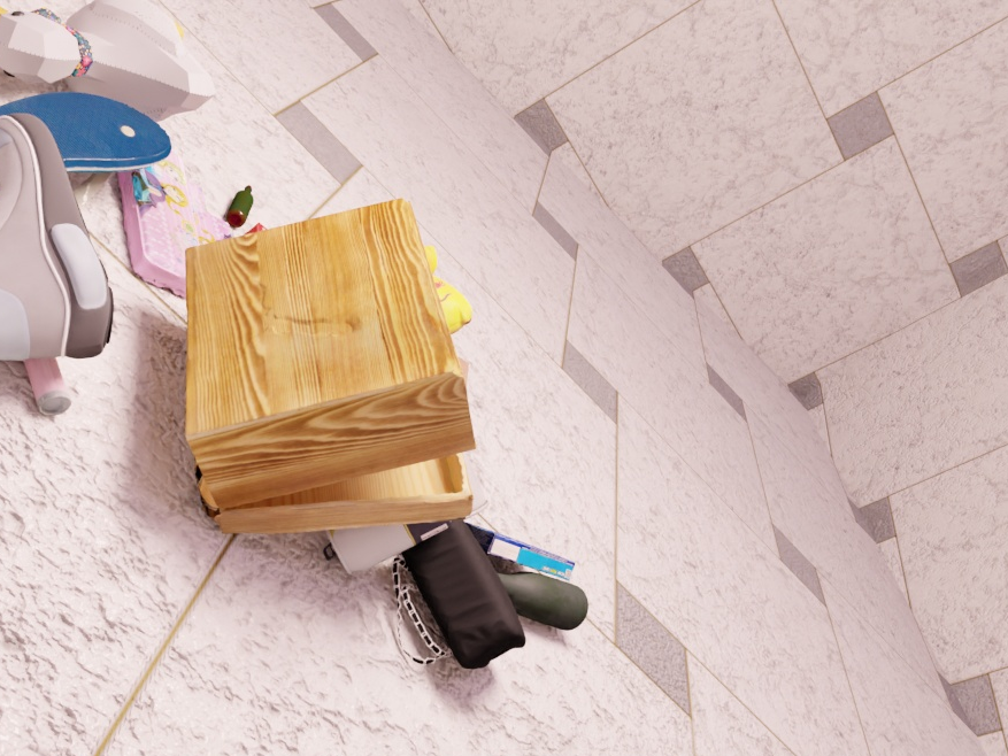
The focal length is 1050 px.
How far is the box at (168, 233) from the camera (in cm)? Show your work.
Opposite edges: (174, 153), (182, 296)
True size: about 16.1 cm
Size in the image = sqrt((182 - 174)^2 + (296 - 153)^2) = 143 px
Distance = focal length * true size / size in the image = 1050 * 16.1 / 143 = 118.2 cm
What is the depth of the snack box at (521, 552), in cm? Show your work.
Opposite edges: (467, 525), (574, 566)
True size: about 13.2 cm
Size in the image = sqrt((574 - 467)^2 + (566 - 525)^2) = 115 px
Distance = focal length * true size / size in the image = 1050 * 13.2 / 115 = 120.5 cm
